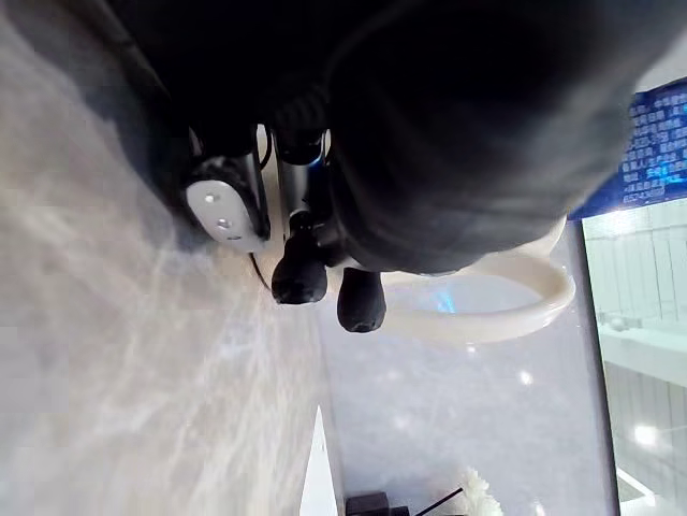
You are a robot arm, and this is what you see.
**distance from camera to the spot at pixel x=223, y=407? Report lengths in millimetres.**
I'd estimate 74 millimetres.

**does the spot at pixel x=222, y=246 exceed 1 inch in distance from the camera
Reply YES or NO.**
YES

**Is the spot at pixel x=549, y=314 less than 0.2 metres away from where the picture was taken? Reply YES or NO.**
YES

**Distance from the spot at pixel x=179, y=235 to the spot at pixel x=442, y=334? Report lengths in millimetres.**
I'd say 105 millimetres.

